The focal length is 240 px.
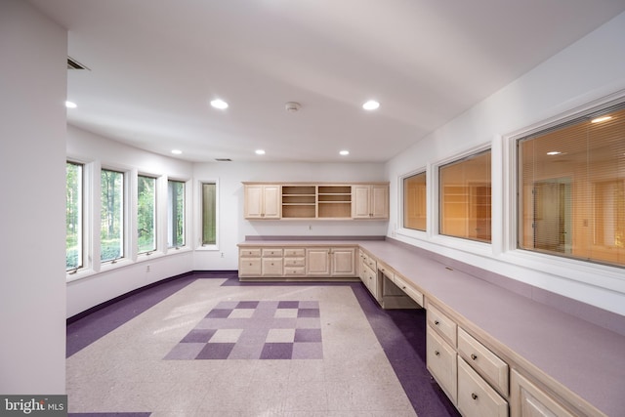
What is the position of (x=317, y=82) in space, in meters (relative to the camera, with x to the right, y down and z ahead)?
(0.04, -1.01, 1.92)

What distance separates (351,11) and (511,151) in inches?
66.8

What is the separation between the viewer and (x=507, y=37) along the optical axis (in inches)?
55.1

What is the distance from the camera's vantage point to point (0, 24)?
1.09m

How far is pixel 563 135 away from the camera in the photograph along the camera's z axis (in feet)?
5.37

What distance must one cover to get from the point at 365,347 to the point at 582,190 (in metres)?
2.21

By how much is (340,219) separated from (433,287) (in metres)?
3.13

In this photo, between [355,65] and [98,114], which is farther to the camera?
[98,114]

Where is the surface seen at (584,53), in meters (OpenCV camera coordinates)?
(1.58, -0.90, 1.39)

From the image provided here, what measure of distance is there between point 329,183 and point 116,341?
4.06 metres

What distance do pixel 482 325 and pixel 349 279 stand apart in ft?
12.0

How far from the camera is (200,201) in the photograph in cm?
544

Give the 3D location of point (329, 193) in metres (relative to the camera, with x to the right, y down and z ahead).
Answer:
(0.37, -0.32, 5.16)

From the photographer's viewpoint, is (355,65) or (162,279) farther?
(162,279)

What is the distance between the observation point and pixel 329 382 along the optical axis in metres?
2.03

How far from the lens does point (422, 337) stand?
2742 millimetres

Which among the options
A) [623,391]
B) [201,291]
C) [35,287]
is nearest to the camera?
[623,391]

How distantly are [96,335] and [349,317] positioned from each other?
3043 millimetres

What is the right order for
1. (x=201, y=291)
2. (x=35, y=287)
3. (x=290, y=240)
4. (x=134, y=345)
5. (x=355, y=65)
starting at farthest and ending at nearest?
(x=290, y=240), (x=201, y=291), (x=134, y=345), (x=355, y=65), (x=35, y=287)

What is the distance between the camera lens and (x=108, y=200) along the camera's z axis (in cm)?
382

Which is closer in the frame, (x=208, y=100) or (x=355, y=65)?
(x=355, y=65)

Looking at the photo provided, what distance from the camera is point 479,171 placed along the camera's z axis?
8.13 ft

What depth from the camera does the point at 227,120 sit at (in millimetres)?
2795
